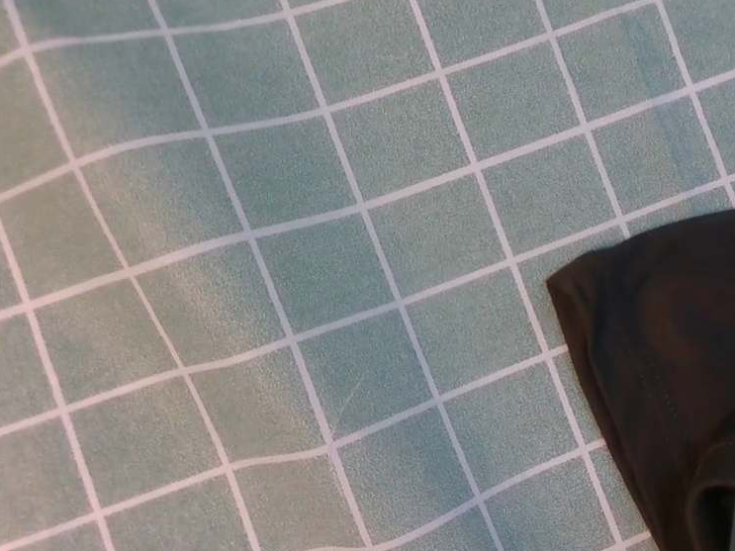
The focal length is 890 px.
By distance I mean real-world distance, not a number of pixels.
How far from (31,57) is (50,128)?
2.4 cm

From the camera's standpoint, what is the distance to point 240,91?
1.114 feet

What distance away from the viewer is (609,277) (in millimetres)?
336

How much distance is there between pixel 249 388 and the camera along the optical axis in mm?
316

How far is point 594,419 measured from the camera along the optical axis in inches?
13.28

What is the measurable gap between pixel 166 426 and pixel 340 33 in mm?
162

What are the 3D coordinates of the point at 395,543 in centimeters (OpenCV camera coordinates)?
(1.0, 9.3, 31.0)

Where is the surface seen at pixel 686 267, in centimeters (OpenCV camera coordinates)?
(12.4, -0.3, 33.6)

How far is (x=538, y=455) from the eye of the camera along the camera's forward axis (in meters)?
0.34

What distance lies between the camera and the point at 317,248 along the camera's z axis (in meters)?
0.33

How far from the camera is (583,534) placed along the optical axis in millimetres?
334

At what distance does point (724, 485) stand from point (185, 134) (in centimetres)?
22.7

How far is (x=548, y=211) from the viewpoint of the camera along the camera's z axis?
343 millimetres

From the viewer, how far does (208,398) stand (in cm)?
33.0

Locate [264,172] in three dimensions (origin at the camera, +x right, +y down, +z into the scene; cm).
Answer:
(-3.7, -3.7, 33.2)

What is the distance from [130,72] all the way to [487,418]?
0.18 metres

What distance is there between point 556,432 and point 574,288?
0.184 ft

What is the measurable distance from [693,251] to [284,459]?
0.17m
